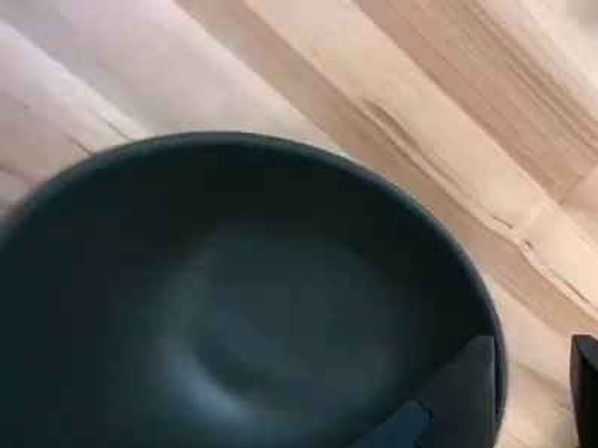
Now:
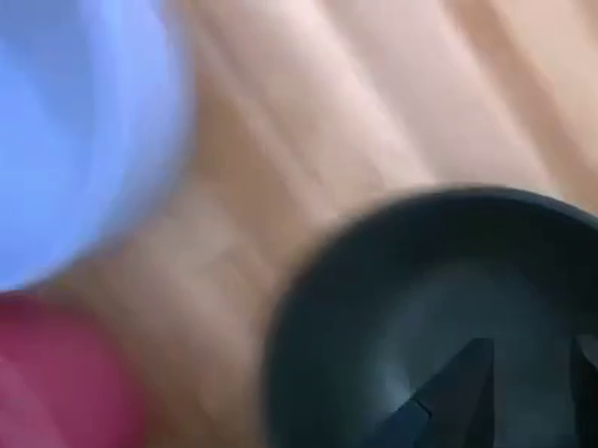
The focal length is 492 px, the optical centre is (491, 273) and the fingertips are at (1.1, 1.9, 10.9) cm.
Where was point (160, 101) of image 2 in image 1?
out of view
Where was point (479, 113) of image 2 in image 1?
[193, 58]
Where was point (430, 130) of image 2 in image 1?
[132, 78]
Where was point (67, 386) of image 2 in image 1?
out of view
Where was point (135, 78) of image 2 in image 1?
out of view
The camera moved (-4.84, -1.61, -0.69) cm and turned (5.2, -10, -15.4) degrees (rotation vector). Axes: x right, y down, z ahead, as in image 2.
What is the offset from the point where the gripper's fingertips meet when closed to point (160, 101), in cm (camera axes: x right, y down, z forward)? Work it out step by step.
Match in image 1: out of view, so can't triangulate
Depth by eye ~ 16.3 cm
Right of the camera = (x - centre x) * depth / focal length = (160 - 491) * 16.3 / 492 = -11.0 cm
Down from the camera = (y - centre y) * depth / focal length = (101 - 273) * 16.3 / 492 = -5.7 cm
From the fingertips = (right, down, depth) - fingertips = (-11.0, -5.7, 16.3) - (1.1, 1.9, 10.9) = (-12.1, -7.6, 5.4) cm
Between the fingers? no
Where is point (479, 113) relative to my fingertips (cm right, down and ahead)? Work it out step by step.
Match in image 1: (193, 58)
Lens distortion: small
With the camera's turn undone = (193, 58) rotated by (-5.2, 10, 15.4) degrees = (361, 70)
Shift in x = 361 - 479 = -118 px
Pixels from centre = 361 - 491 = -130 px
Depth = (focal length * move right - pixels from centre * move ahead) / shift = (492 * (-4.84) - (-130) * (-0.69)) / (-118) = (-2381.28 - 89.7) / (-118) = -2470.98 / (-118) = 20.9 cm
Right of the camera = (x - centre x) * depth / focal length = (479 - 491) * 20.9 / 492 = -0.5 cm
Down from the camera = (y - centre y) * depth / focal length = (113 - 273) * 20.9 / 492 = -6.8 cm
From the fingertips = (right, down, depth) - fingertips = (-0.5, -6.8, 20.9) - (1.1, 1.9, 10.9) = (-1.6, -8.7, 10.0) cm
Between the fingers? no
